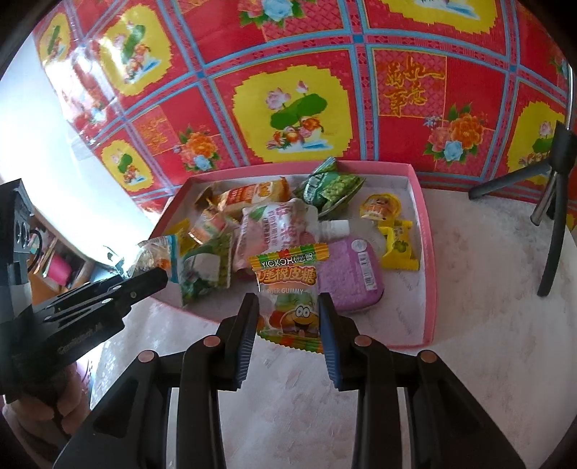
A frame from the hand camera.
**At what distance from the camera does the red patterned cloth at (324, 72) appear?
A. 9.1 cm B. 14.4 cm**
B. 14.4 cm

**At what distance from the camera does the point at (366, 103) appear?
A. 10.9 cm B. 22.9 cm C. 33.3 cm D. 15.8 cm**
D. 15.8 cm

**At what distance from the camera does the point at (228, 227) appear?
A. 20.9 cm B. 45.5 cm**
A. 20.9 cm

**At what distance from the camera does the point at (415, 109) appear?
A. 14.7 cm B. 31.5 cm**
A. 14.7 cm

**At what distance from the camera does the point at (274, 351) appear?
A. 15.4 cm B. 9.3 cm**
A. 15.4 cm

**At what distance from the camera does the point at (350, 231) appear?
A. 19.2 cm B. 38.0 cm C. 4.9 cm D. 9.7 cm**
A. 19.2 cm

